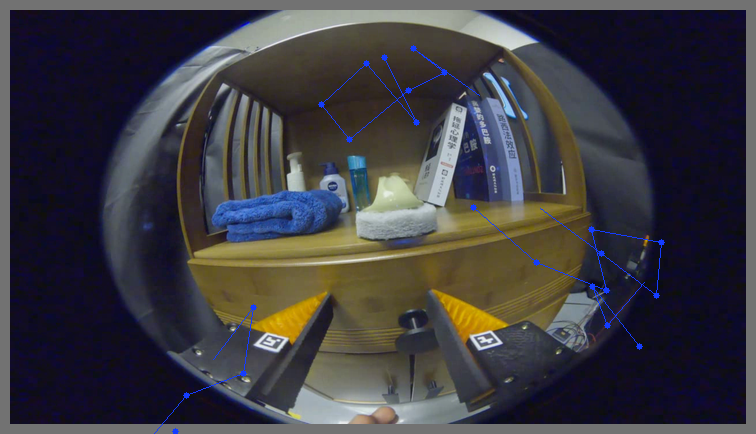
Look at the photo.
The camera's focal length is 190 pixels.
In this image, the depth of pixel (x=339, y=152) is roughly 46.4 centimetres.
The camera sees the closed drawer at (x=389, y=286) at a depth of 13.9 centimetres.
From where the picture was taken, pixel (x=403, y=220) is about 14.2 centimetres away.
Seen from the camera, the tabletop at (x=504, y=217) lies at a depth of 16.3 centimetres.
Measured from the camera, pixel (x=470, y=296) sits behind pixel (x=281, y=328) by 6.2 centimetres.
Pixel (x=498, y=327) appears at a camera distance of 7.4 centimetres.
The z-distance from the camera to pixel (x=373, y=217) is 14.9 centimetres.
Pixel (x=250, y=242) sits 19.5 centimetres from the camera.
